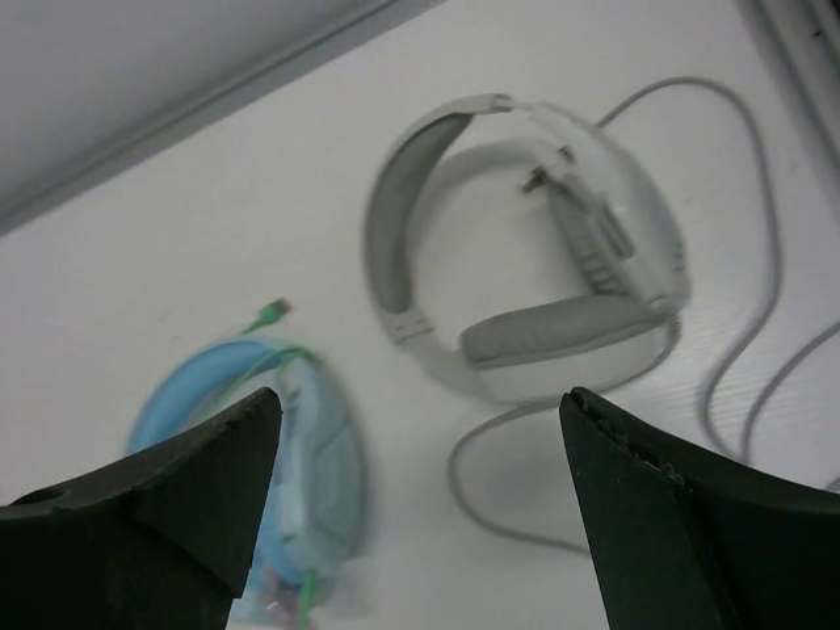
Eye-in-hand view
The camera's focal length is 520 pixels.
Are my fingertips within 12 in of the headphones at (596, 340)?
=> yes
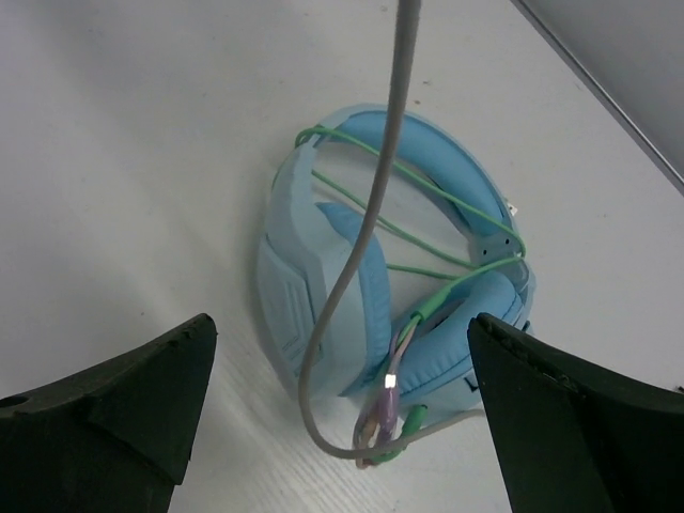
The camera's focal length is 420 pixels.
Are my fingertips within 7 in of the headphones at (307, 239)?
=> yes
